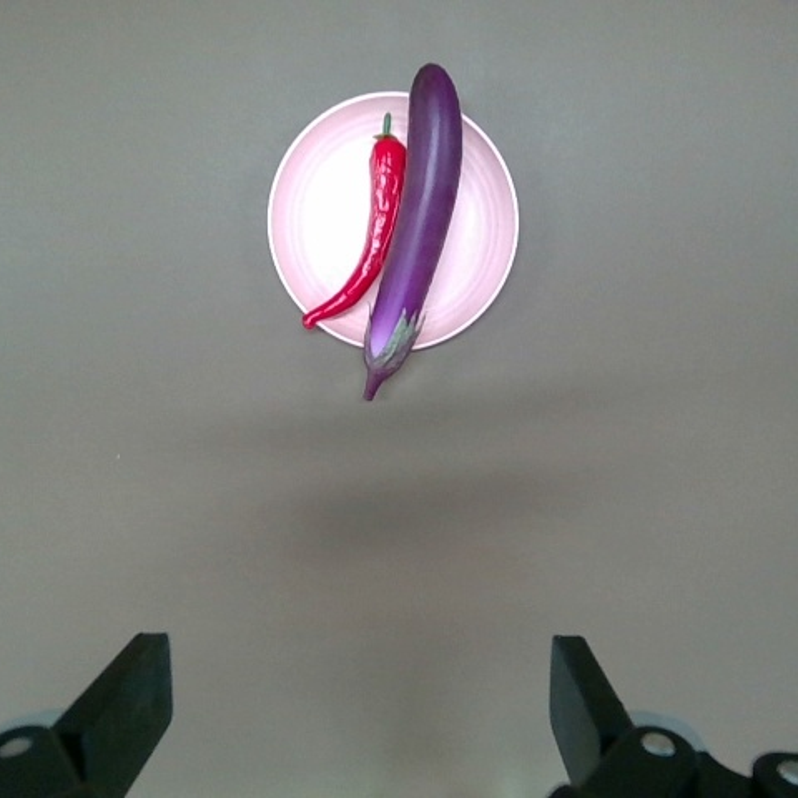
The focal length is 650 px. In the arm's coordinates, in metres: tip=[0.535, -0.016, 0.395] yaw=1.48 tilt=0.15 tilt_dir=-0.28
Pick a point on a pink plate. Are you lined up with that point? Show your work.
Pink plate: at (320, 195)
Spot straight below the gripper: (404, 368)
Offset right in the image ≈ -0.064 m
Offset up in the image ≈ 0.144 m
Image right, in the arm's axes = (cos(yaw), sin(yaw)) = (cos(1.48), sin(1.48)) = (0.091, 0.996)
Image up, in the arm's axes = (-sin(yaw), cos(yaw)) = (-0.996, 0.091)
Move = offset right × image right + offset up × image up = -0.064 × (0.091, 0.996) + 0.144 × (-0.996, 0.091) = (-0.149, -0.051) m
Target = tip + move = (0.535, -0.016) + (-0.149, -0.051) = (0.386, -0.067) m
Length of the move = √((-0.149)² + (-0.051)²) = 0.157 m
Lined up (within 0.02 m)? 0.157 ≥ 0.02, so no
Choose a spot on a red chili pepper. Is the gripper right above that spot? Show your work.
Red chili pepper: at (389, 153)
Spot straight below the gripper: (404, 368)
Offset right in the image ≈ -0.006 m
Offset up in the image ≈ 0.170 m
Image right, in the arm's axes = (cos(yaw), sin(yaw)) = (cos(1.48), sin(1.48)) = (0.091, 0.996)
Image up, in the arm's axes = (-sin(yaw), cos(yaw)) = (-0.996, 0.091)
Move = offset right × image right + offset up × image up = -0.006 × (0.091, 0.996) + 0.170 × (-0.996, 0.091) = (-0.170, 0.009) m
Target = tip + move = (0.535, -0.016) + (-0.170, 0.009) = (0.365, -0.007) m
Length of the move = √((-0.170)² + 0.009²) = 0.170 m
Lined up (within 0.02 m)? 0.170 ≥ 0.02, so no
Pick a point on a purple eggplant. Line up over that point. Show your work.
Purple eggplant: at (434, 125)
Spot straight below the gripper: (404, 368)
Offset right in the image ≈ 0.027 m
Offset up in the image ≈ 0.182 m
Image right, in the arm's axes = (cos(yaw), sin(yaw)) = (cos(1.48), sin(1.48)) = (0.091, 0.996)
Image up, in the arm's axes = (-sin(yaw), cos(yaw)) = (-0.996, 0.091)
Move = offset right × image right + offset up × image up = 0.027 × (0.091, 0.996) + 0.182 × (-0.996, 0.091) = (-0.179, 0.043) m
Target = tip + move = (0.535, -0.016) + (-0.179, 0.043) = (0.356, 0.027) m
Length of the move = √((-0.179)² + 0.043²) = 0.184 m
Lined up before moving (within 0.02 m)? 0.184 ≥ 0.02, so no
